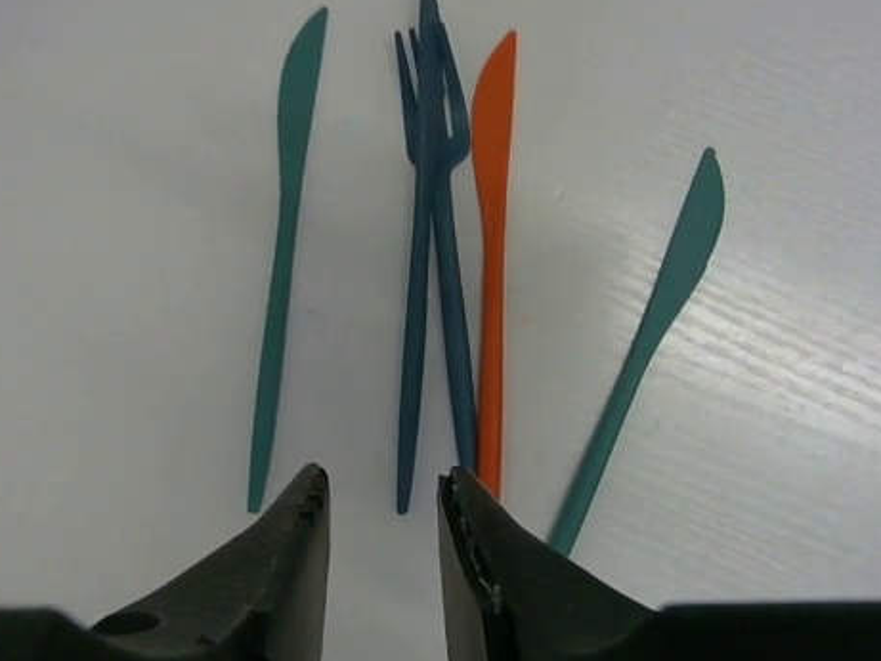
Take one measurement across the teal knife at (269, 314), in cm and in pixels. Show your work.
Real span ≈ 18.3 cm
Edge pixels: (246, 502), (307, 21)
Apparent span = √((307 − 246)² + (502 − 21)²) = 485 px
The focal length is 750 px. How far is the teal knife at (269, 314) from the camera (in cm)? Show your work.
Depth = focal length × real span ÷ apparent span = 750 × 18.3 ÷ 485 = 28.3 cm
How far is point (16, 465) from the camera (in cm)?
31.8
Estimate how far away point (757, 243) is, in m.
0.24
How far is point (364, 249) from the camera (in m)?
0.28
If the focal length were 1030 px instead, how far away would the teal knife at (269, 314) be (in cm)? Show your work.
Depth = focal length × real span ÷ apparent span = 1030 × 18.3 ÷ 485 = 38.9 cm
